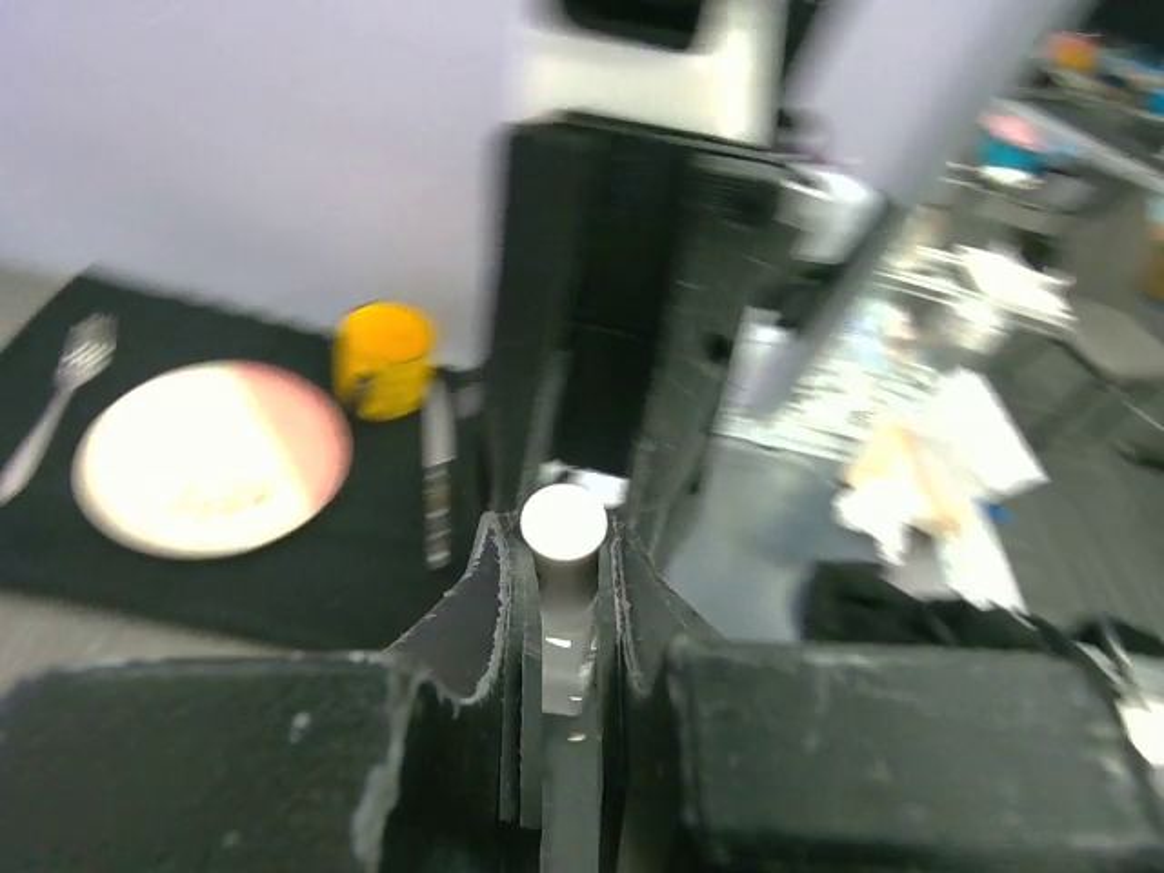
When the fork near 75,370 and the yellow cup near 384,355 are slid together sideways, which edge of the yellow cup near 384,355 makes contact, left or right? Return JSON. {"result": "left"}
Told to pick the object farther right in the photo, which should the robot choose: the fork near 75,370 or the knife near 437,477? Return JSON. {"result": "the knife"}
